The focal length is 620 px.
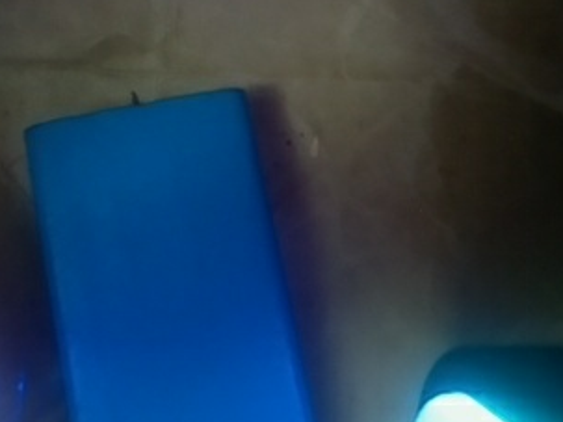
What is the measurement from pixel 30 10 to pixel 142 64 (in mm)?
19

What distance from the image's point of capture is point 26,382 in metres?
0.09

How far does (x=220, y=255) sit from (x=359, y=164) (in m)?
0.03

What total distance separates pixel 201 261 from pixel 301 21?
1.61 inches

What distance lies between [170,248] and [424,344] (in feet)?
0.14

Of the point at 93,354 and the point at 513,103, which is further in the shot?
the point at 513,103

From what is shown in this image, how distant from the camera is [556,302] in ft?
0.32

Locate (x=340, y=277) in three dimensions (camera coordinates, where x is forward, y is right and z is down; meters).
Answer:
(0.096, 0.009, 0.010)

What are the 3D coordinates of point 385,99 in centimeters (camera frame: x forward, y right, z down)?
(9.8, 1.6, -1.7)

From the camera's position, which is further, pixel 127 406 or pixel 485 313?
pixel 485 313

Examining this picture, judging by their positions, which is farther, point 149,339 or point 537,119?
point 537,119

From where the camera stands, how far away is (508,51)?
0.09 metres

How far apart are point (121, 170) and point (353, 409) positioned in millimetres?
50

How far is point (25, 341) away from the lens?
89mm

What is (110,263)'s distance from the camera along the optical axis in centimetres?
7.7

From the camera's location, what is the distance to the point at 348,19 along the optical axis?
9.5 centimetres

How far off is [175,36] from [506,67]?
0.05m

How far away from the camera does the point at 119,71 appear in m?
0.09

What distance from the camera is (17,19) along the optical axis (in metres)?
0.09

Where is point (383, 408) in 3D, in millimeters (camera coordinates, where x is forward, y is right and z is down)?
(95, 15, 29)

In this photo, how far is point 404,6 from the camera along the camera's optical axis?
92 mm
